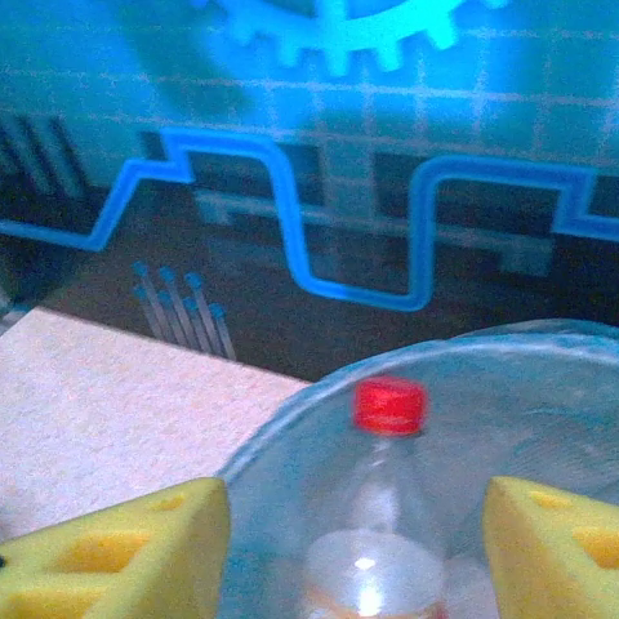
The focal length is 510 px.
1. Measure the gap from the fingertips to the bottle at <375, 551>. Reply in plain English.
Distance from the claw tips to the bottle at <375, 551> is estimated at 124mm.
